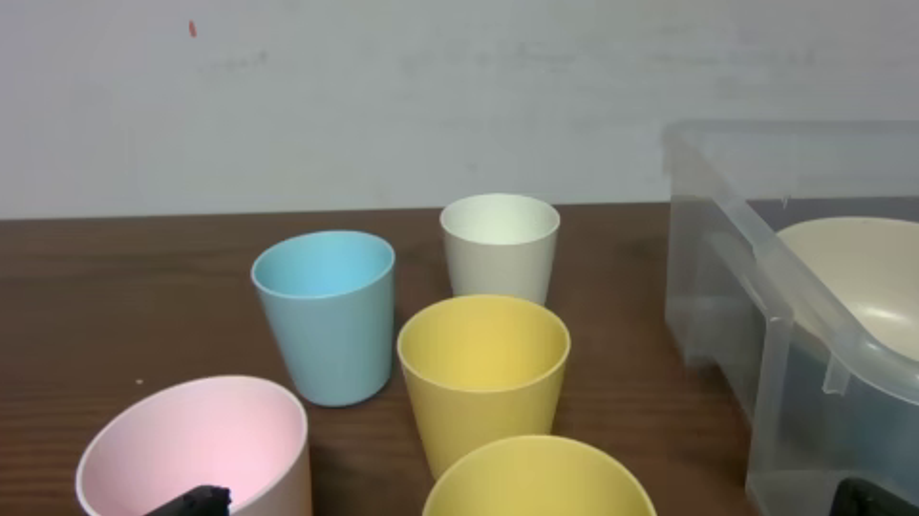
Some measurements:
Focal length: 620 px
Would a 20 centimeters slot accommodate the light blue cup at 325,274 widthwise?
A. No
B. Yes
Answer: B
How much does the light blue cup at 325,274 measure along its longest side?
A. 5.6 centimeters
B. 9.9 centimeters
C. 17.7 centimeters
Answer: B
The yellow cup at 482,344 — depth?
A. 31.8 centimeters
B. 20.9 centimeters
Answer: A
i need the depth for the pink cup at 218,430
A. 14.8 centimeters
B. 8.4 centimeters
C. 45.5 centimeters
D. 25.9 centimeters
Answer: D
